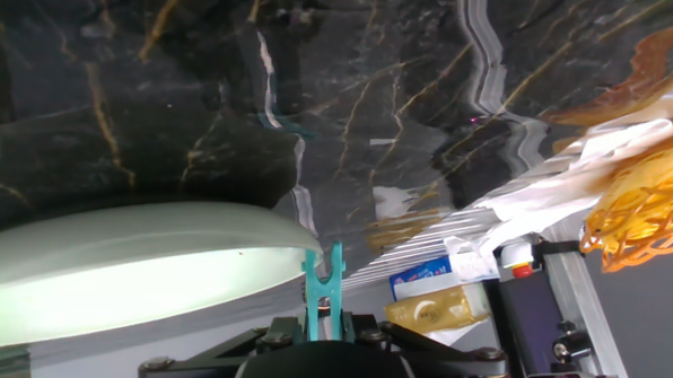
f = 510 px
Depth-wise, how much farther is the spot at (349, 5) than the spot at (43, 18)?

2.0 centimetres

Depth-wise, how much farther is the spot at (58, 295) than the spot at (342, 88)?

13.3 centimetres

Depth-wise, how much farther is the spot at (394, 54) than the spot at (343, 7)?

2.7 centimetres

From the camera, how far is the spot at (553, 107)?

22.9 centimetres

I need the actual distance from the spot at (349, 5) to the spot at (553, 107), not the on-screen one.

14.3 centimetres

What is the true 3D distance from the spot at (343, 7) to the spot at (394, 54)?

3.1 centimetres

